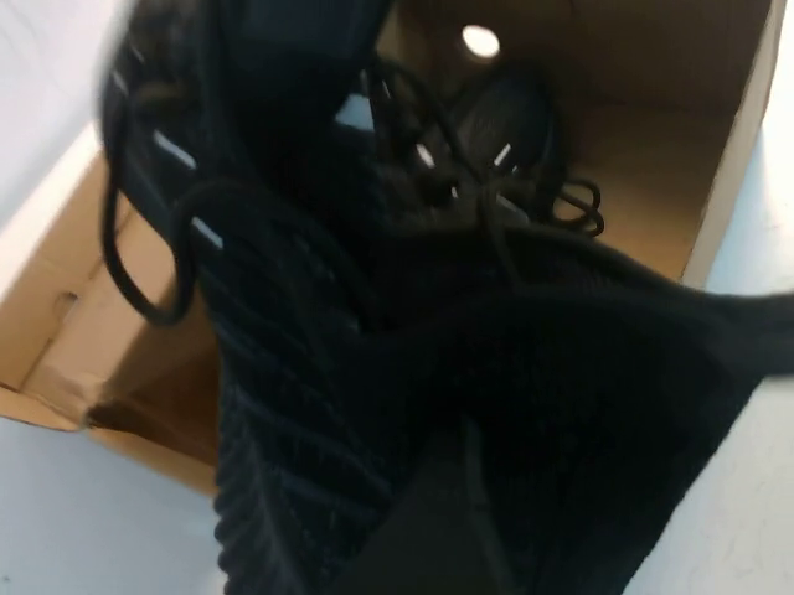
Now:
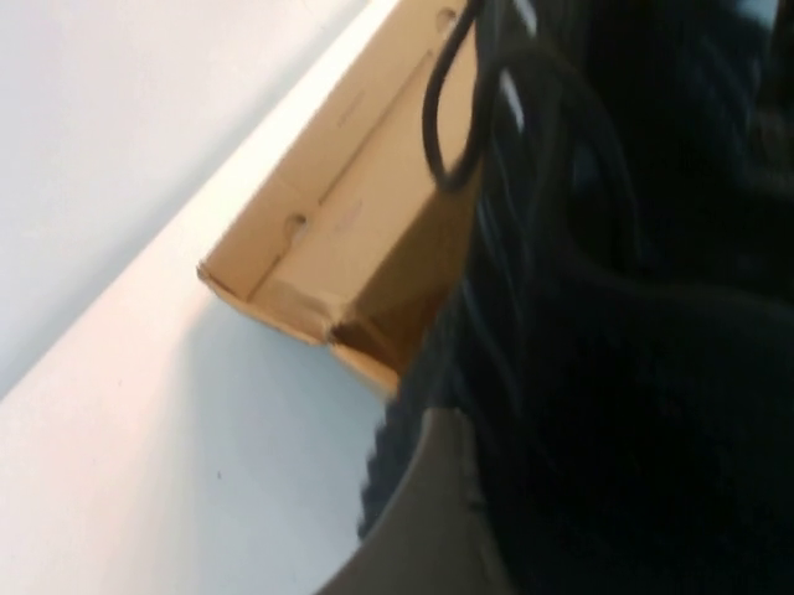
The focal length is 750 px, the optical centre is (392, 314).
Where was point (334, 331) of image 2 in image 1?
[91, 414]
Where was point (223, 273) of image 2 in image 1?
out of view
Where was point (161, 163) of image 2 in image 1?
out of view
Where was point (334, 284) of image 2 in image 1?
[92, 364]
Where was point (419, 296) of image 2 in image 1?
[186, 363]
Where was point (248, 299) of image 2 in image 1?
[21, 388]
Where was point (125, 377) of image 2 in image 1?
out of view
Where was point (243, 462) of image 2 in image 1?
[35, 564]
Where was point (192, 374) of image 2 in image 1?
out of view
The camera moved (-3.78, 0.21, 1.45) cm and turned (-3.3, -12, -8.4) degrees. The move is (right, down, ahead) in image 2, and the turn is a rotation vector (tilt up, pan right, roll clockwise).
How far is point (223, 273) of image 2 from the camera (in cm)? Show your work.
Same point in image 1: out of view, so can't triangulate
Depth ≈ 54.2 cm
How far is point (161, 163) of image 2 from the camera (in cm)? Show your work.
Same point in image 1: out of view, so can't triangulate
Depth ≈ 62.9 cm
